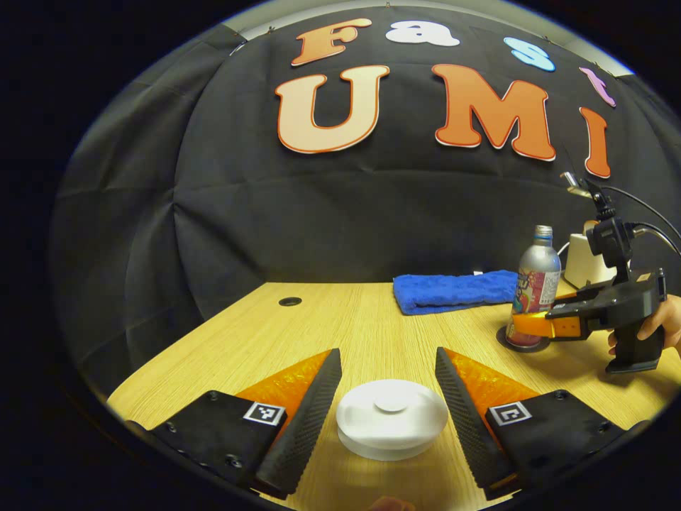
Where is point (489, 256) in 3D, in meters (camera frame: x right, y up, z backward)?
(0.401, -0.002, -0.518)

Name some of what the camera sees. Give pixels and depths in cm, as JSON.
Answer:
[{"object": "lidded teacup", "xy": [391, 418], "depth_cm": 10.1}]

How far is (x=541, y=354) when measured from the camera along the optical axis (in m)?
0.195

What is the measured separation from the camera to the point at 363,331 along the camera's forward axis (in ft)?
1.208

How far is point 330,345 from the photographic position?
33.3 cm

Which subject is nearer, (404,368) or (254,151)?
(404,368)

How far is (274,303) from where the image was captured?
20.53 inches

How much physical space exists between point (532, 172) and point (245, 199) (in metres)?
0.789

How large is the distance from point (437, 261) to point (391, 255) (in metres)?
0.124

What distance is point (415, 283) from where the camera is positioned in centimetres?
48.4

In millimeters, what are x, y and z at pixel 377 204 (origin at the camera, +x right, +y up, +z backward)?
(89, 143, -543)

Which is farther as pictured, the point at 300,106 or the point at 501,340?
the point at 300,106

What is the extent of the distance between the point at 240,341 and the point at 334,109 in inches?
24.83

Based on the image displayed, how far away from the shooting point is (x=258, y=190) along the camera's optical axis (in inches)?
22.56

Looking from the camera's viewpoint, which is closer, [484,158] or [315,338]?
[315,338]

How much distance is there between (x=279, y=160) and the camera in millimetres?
544

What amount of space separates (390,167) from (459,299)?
38.0 centimetres

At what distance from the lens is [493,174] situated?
44.8 cm
